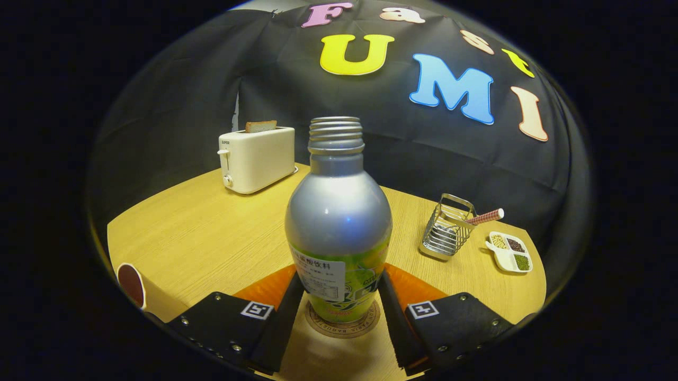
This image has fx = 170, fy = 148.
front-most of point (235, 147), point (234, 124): Point (235, 147)
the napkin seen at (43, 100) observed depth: No napkin in this image
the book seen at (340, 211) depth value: No book in view
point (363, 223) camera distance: 7.9 centimetres
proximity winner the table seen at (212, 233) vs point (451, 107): The table seen at (212, 233)
